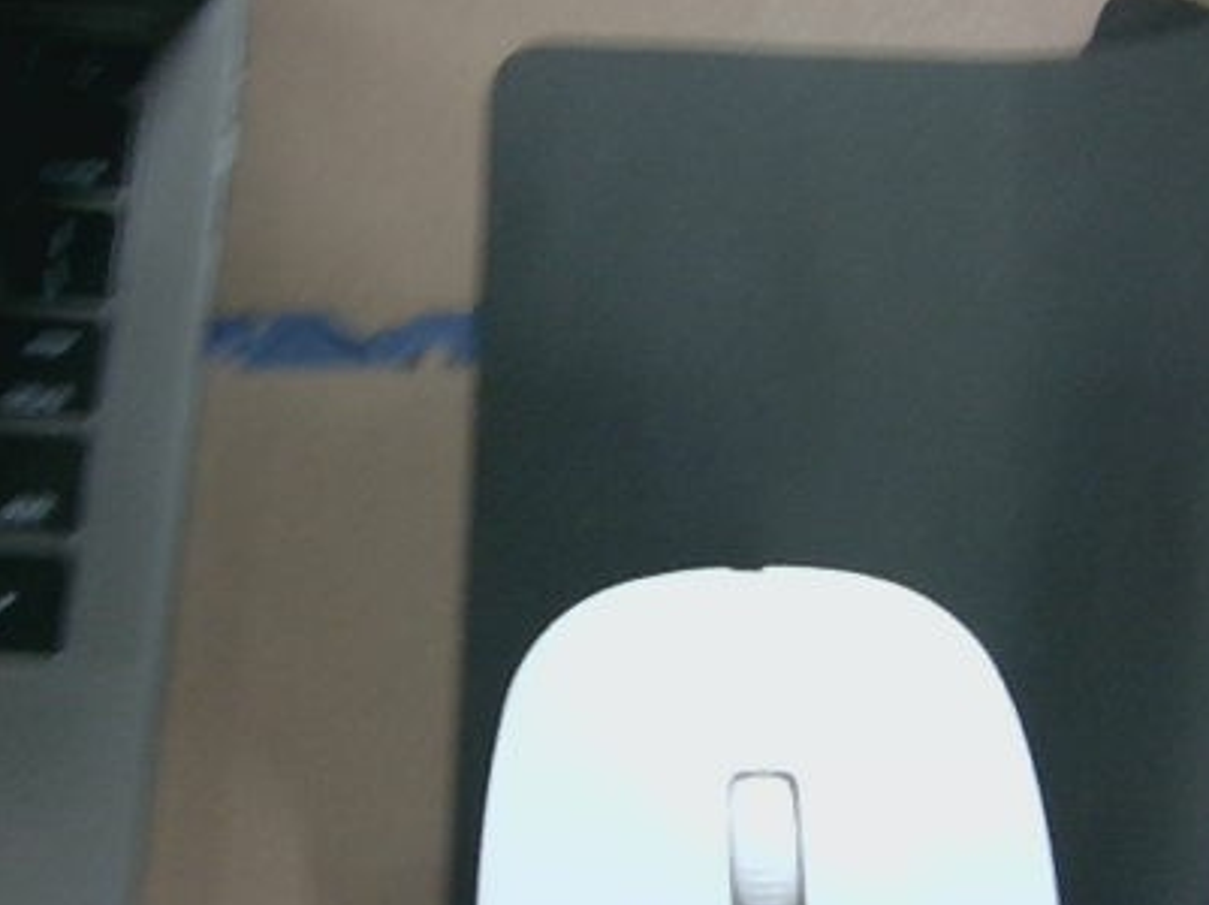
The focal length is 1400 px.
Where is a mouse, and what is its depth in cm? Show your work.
Location: (770, 870)
Opposite edges: (483, 832), (1044, 832)
Apparent size = 1044 - 483 = 561 px
Real size ≈ 5.5 cm
Distance = focal length * real size / apparent size = 1400 * 5.5 / 561 = 13.7 cm
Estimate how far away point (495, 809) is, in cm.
13.9
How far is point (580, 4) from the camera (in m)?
0.255
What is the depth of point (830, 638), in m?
0.148
